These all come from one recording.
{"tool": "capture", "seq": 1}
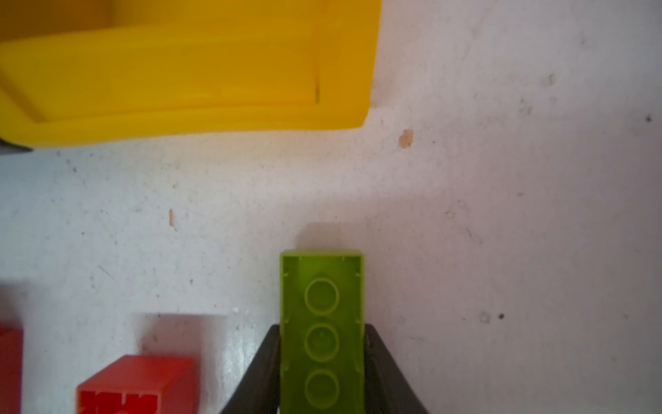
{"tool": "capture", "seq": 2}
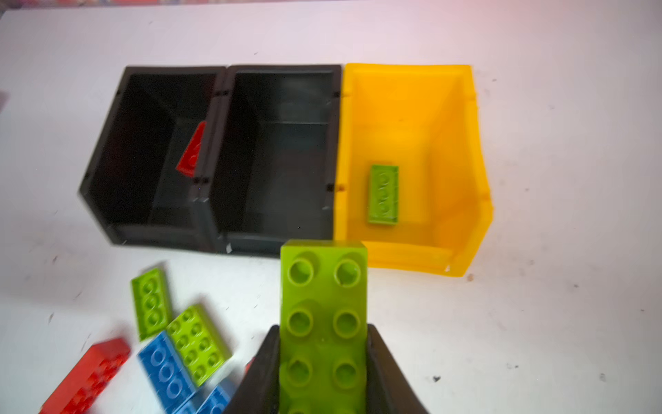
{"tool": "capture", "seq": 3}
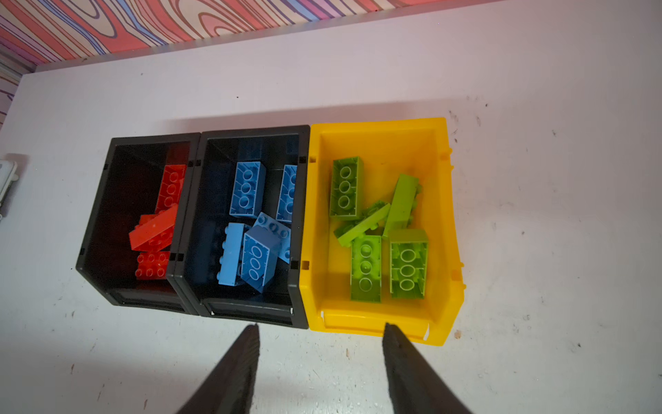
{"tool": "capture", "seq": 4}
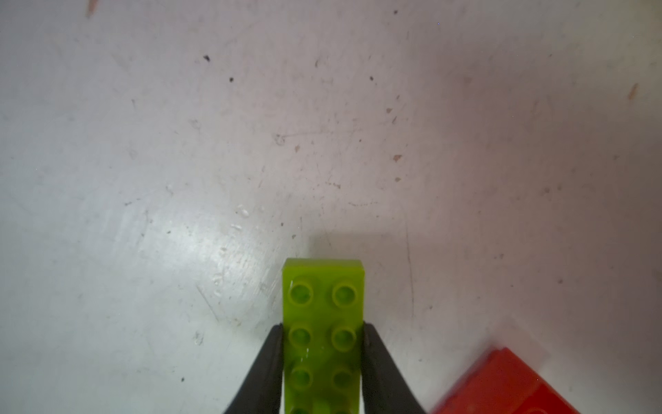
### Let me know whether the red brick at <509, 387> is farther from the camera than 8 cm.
yes

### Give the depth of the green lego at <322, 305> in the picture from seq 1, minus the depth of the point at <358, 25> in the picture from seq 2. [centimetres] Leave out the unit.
-26.2

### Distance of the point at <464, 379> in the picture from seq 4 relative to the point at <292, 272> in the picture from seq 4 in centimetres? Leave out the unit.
11.3

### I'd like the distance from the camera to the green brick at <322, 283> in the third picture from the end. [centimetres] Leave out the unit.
8.1

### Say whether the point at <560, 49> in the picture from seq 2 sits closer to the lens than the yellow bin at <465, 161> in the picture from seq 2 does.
no

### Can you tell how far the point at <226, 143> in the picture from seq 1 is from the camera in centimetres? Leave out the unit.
10.6

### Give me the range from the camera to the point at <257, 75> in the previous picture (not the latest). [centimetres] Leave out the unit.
35.6

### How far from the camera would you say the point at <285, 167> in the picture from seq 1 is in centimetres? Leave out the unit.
10.4

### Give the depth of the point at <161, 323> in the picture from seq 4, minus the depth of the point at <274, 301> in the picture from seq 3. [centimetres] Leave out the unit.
-12.0

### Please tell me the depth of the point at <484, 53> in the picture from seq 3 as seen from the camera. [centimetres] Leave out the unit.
29.0

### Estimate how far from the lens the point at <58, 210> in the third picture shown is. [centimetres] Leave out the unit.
37.5

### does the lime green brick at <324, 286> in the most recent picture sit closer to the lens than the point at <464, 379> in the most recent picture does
yes

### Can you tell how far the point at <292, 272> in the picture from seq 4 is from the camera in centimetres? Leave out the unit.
8.8

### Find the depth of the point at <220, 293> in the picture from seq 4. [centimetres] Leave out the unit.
11.5

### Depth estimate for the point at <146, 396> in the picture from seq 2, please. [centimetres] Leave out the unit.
23.8

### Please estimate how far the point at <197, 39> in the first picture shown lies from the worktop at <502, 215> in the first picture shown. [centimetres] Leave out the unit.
12.3

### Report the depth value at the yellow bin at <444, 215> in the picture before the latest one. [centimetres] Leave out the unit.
18.2

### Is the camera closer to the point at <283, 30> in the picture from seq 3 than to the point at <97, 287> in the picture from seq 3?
no

